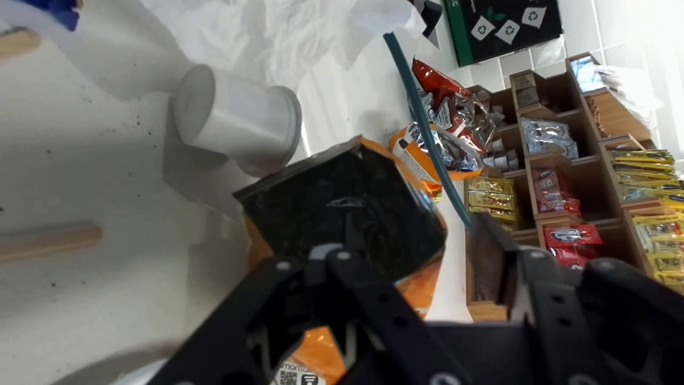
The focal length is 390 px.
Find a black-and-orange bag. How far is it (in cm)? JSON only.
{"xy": [385, 221], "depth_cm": 16.4}
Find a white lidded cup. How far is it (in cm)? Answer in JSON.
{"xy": [237, 114], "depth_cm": 17.0}
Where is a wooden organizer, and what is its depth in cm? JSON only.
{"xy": [486, 312], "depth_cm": 66.5}
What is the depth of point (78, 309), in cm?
13.3
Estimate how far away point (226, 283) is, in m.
0.193
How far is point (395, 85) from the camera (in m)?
0.508
